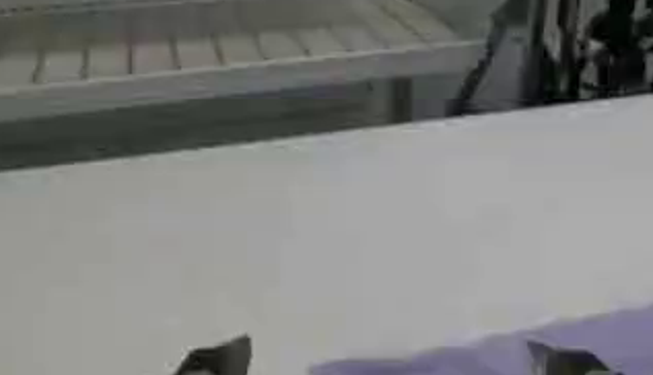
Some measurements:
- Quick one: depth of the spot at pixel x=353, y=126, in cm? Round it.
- 133 cm.
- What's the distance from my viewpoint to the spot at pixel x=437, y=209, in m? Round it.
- Somewhere near 0.44 m.
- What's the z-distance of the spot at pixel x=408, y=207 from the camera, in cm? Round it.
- Maybe 44 cm.
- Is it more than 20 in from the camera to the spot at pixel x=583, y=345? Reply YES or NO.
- NO.
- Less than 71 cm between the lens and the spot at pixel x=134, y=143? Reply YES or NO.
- NO.
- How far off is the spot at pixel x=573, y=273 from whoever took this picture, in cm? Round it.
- Looks like 37 cm.
